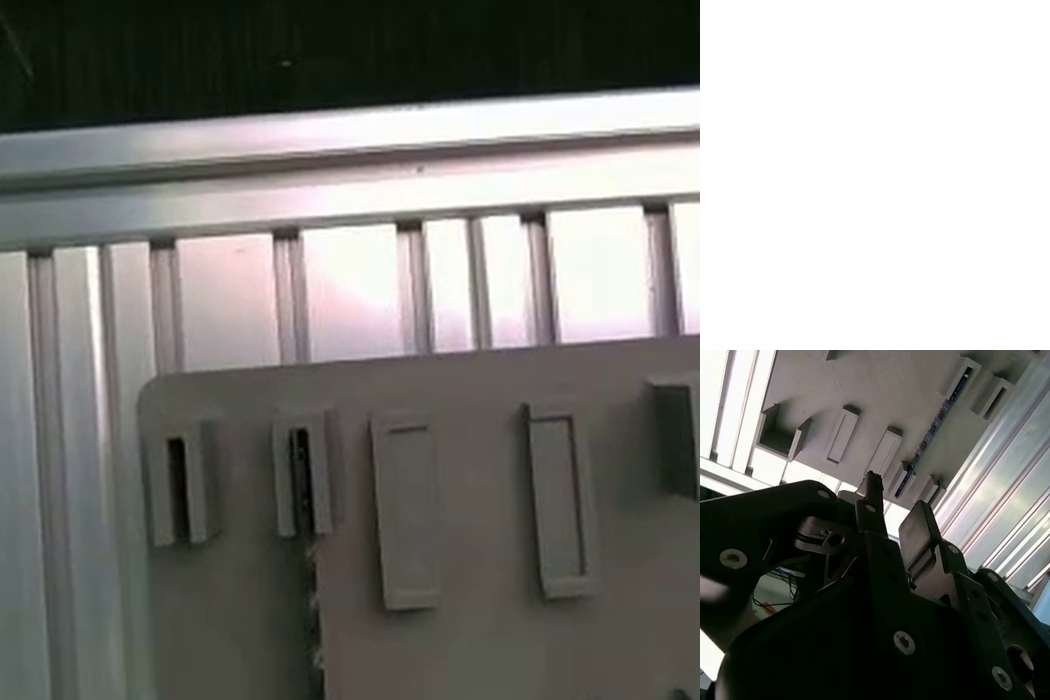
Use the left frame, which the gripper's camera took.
Input: Please tell me the depth of the grey fixture plate at x=613, y=655 as seen from the camera. Answer in a sentence.
Output: The grey fixture plate at x=613, y=655 lies at roughly 0.312 m from the camera.
Input: If you measured straight from the grey fixture plate at x=613, y=655 to the surface at x=405, y=212 with a ruler, what would you get? Answer in a sentence.
Output: The grey fixture plate at x=613, y=655 and the surface at x=405, y=212 are 0.153 m apart.
Input: Give me the range from the camera to the surface at x=263, y=286. Answer in a sentence.
Output: The camera is separated from the surface at x=263, y=286 by 0.327 m.
Input: What's the 3D distance the surface at x=657, y=595 to the surface at x=557, y=171? Answer in a sentence.
Output: From the surface at x=657, y=595 to the surface at x=557, y=171 it is 0.137 m.
Input: What depth would a depth sensor at the camera report for the surface at x=557, y=171? Answer in a sentence.
Output: Seen from the camera, the surface at x=557, y=171 lies at a depth of 0.325 m.
Input: How much distance separates the camera from the surface at x=248, y=206? Answer in a sentence.
Output: The surface at x=248, y=206 has a depth from the camera of 0.329 m.
